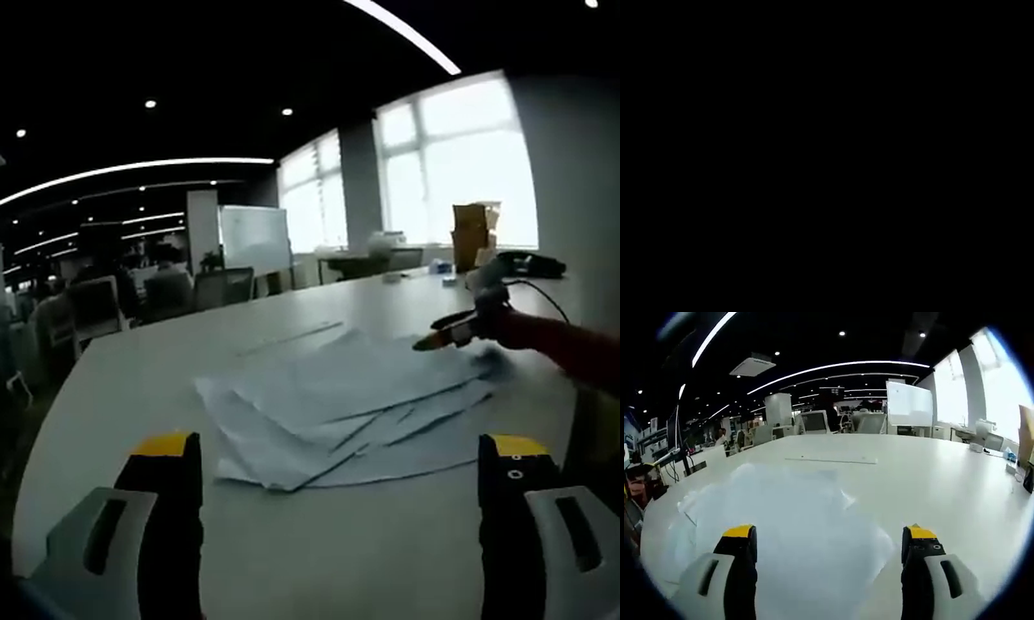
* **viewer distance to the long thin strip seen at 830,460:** 38 cm
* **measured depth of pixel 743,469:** 37 cm
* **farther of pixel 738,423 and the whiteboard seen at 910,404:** pixel 738,423
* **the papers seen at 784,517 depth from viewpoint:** 17 cm
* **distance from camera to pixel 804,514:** 17 cm
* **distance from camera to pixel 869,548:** 11 cm
